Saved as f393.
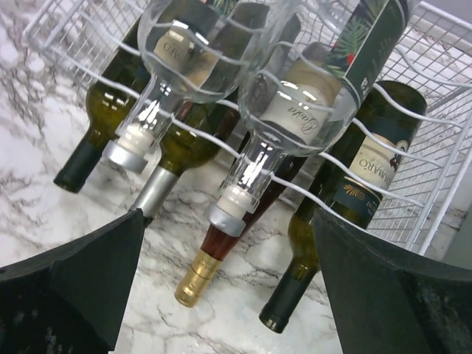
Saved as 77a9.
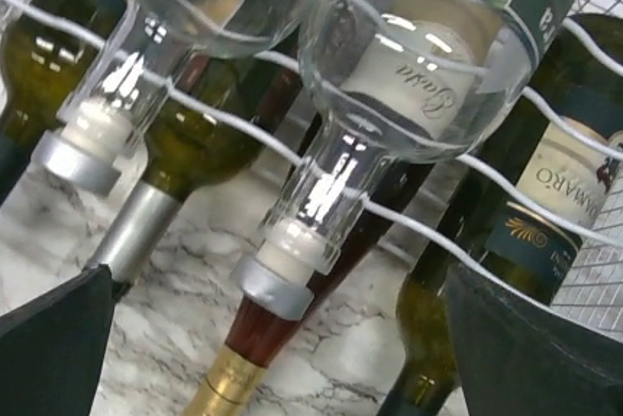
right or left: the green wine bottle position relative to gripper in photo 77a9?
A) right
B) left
A)
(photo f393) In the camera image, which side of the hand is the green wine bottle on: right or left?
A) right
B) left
A)
